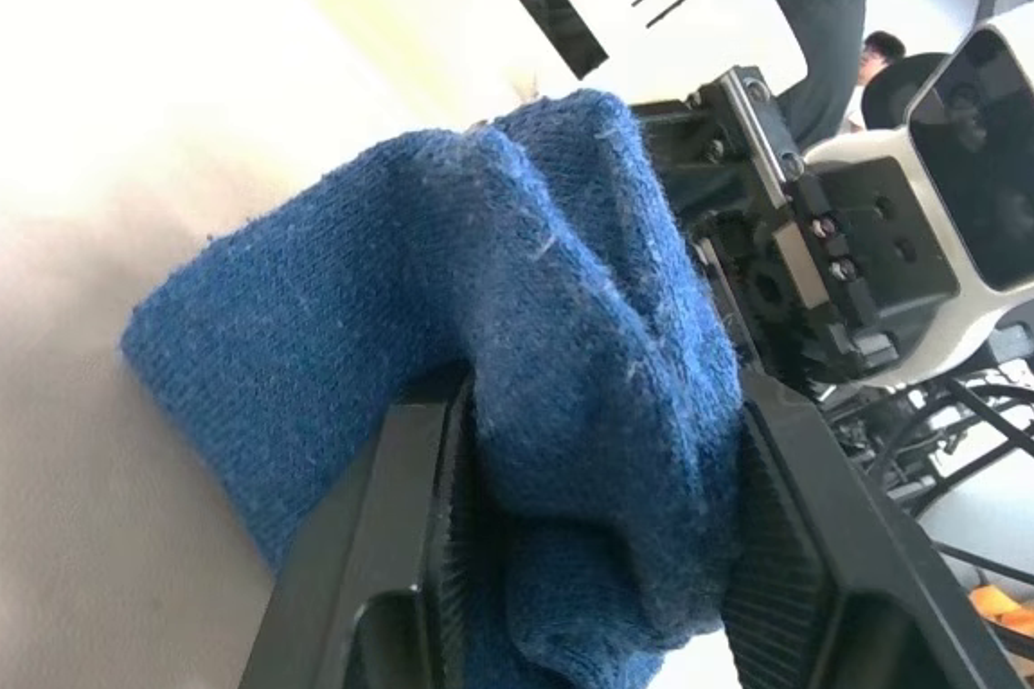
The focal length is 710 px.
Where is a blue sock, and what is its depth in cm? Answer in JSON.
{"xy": [531, 308], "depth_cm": 7.1}
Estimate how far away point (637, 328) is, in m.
0.068
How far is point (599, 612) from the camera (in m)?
0.075
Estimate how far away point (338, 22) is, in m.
0.214
